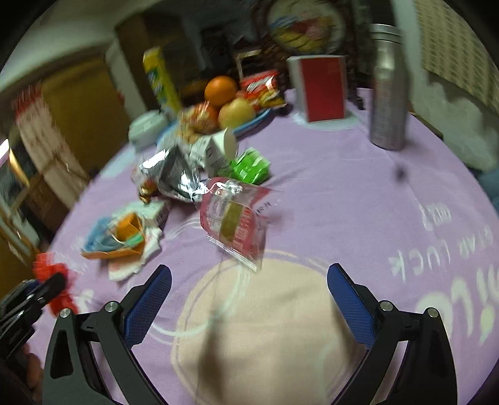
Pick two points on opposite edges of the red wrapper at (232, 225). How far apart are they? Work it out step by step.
Actual size ≈ 6.9 cm
Edges: (227, 252), (241, 182)
Apparent size = √((241 - 227)² + (252 - 182)²) = 71 px
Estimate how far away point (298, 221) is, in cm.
19.1
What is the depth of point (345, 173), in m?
0.221
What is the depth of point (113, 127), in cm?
173.9
